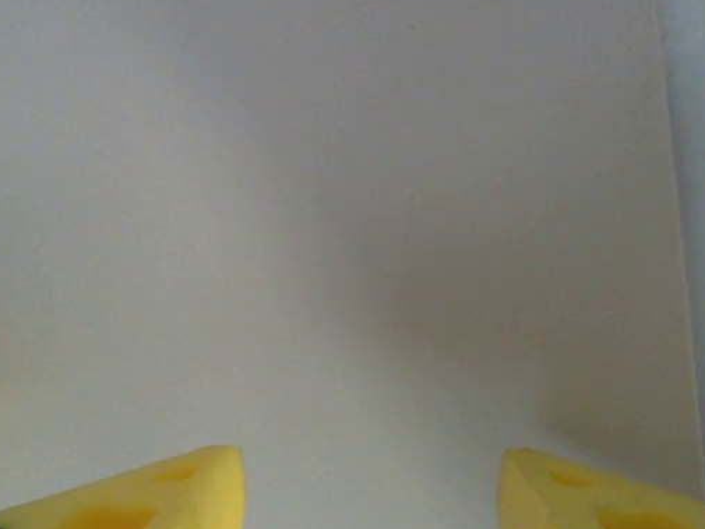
which farther pixel (528, 476) or the folder near (341, 194) = the folder near (341, 194)
line length the folder near (341, 194) to pixel (461, 362) = 4.2 centimeters
camera range to pixel (461, 362) = 10.9 centimeters
